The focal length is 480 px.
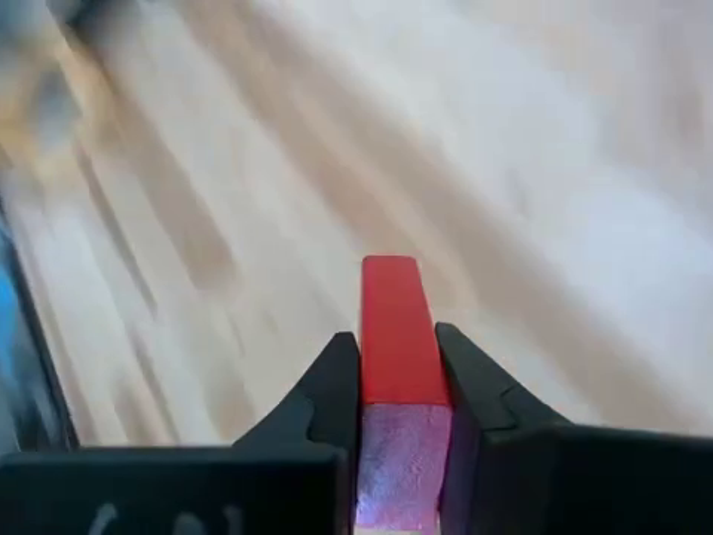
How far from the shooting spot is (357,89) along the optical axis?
16.10 inches

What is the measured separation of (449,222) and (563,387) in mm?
129

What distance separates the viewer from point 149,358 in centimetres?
43.3

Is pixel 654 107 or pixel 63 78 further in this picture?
pixel 63 78

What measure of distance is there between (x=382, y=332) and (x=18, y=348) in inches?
23.31

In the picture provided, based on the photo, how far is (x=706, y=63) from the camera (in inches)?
11.59

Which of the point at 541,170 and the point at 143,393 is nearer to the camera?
the point at 541,170

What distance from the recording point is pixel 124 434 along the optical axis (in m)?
0.421

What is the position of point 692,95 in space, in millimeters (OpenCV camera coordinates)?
(199, -102, 293)

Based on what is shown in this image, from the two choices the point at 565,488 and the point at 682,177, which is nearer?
the point at 565,488

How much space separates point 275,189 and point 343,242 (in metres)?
0.092

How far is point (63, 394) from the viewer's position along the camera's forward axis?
0.474m

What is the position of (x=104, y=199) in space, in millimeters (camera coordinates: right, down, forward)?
(-289, -78, 534)

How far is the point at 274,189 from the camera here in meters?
0.421

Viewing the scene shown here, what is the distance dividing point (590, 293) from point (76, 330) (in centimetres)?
48.5

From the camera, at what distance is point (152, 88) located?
55.0 centimetres

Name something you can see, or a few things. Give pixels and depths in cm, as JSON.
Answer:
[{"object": "red bar", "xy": [394, 354], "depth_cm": 8.9}]

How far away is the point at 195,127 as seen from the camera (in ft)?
1.619
